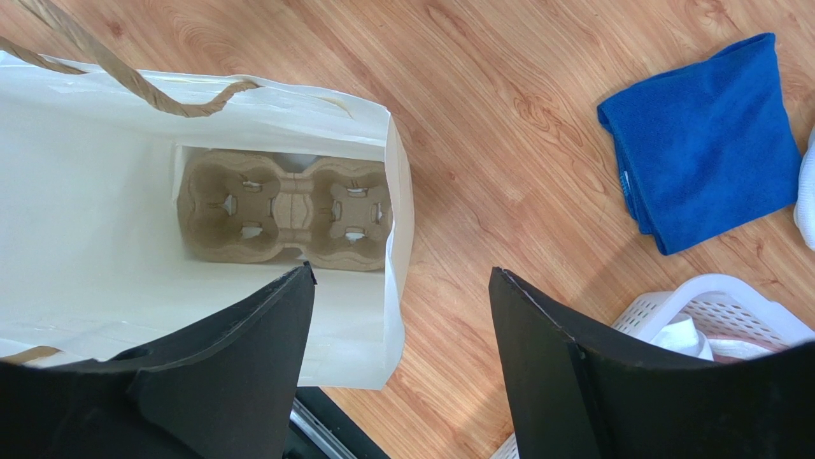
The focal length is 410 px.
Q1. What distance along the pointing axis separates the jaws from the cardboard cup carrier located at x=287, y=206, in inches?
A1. Around 7.8 inches.

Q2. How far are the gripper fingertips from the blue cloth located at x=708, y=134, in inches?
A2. Around 15.0 inches.

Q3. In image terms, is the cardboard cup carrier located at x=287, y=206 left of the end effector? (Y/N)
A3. Y.

